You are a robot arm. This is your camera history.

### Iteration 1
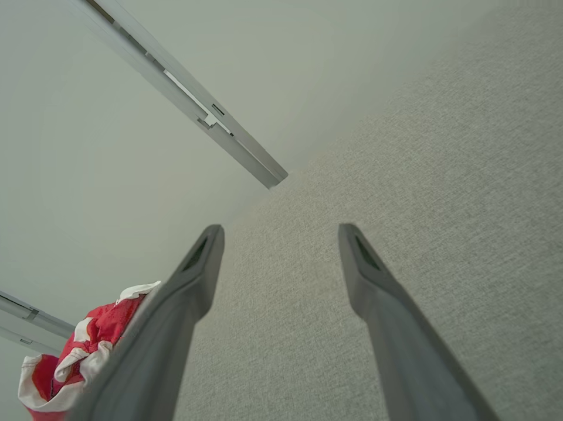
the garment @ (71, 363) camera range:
436 millimeters.
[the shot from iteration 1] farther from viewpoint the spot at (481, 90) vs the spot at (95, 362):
The spot at (95, 362).

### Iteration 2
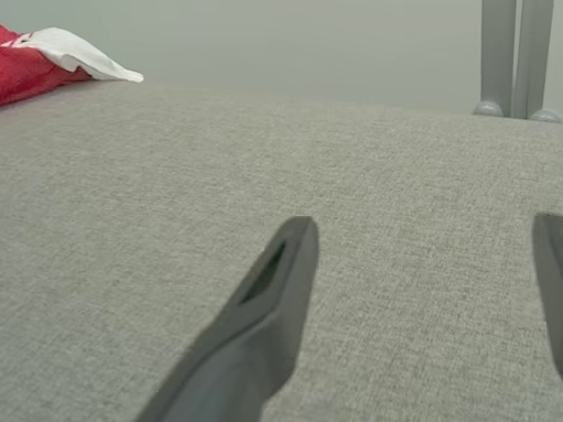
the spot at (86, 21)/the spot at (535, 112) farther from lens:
The spot at (86, 21).
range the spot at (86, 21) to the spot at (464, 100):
581 millimeters.
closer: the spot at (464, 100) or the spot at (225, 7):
The spot at (464, 100).
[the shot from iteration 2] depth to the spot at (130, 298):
221 millimeters.
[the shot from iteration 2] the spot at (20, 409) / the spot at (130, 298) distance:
49 millimeters.
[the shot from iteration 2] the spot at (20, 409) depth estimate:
189 millimeters.
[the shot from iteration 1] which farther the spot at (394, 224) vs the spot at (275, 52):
The spot at (275, 52).
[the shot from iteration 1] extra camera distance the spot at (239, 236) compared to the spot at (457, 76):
115 millimeters.
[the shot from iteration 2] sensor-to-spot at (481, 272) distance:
193 millimeters.
